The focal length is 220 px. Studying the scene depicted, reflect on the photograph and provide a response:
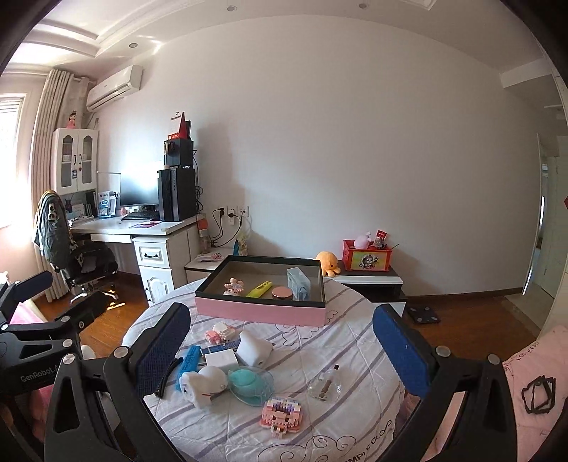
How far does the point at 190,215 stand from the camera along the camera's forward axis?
1.533m

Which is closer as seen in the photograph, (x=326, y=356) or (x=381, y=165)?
(x=326, y=356)

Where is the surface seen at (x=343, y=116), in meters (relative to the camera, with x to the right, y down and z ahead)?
(0.476, -0.951, 1.392)

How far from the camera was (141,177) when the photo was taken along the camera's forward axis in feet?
4.979

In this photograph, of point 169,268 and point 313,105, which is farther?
point 313,105

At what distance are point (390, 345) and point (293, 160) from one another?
1581 mm

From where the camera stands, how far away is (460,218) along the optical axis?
1445 mm

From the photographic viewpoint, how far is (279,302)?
1.403 ft

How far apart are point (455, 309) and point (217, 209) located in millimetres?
2333

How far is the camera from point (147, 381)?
0.196ft

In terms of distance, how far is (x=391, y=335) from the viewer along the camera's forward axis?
85mm

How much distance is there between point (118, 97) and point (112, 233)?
159.3cm

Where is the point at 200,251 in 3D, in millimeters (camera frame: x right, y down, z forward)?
(-617, 58, 1626)

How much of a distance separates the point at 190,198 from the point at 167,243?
1.491ft

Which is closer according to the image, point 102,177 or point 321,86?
point 321,86

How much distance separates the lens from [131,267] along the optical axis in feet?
6.629

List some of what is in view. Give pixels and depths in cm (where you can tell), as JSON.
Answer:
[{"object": "red box", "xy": [367, 261], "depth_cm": 143.0}, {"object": "pink block toy", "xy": [280, 418], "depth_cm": 20.6}, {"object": "small glass bottle", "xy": [325, 386]}, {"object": "low cabinet", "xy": [369, 281], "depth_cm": 130.2}]

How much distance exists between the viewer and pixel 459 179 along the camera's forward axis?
136.3 centimetres
